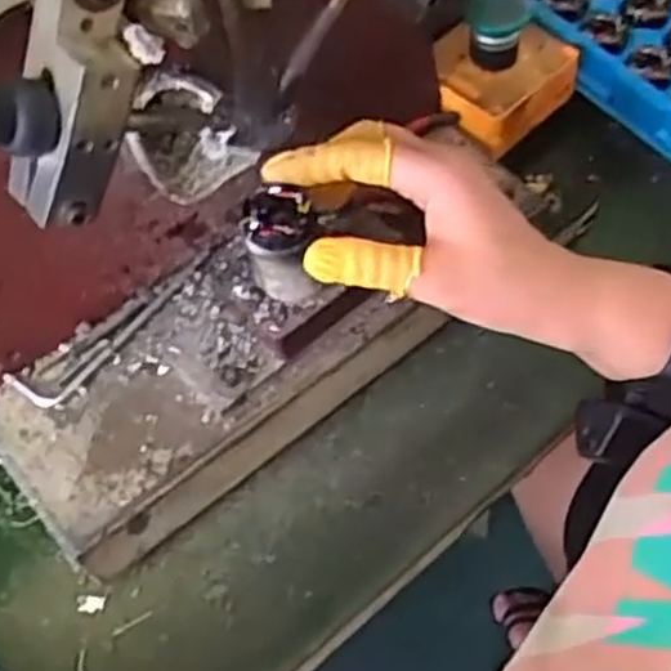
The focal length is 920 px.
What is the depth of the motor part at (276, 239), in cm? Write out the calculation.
Edge pixels: (278, 185), (285, 305)
Physical span ~ 5.4 cm
Apparent span = sqrt((285 - 278)**2 + (305 - 185)**2) = 120 px
Distance = focal length * physical span / apparent span = 920 * 5.4 / 120 = 41.4 cm
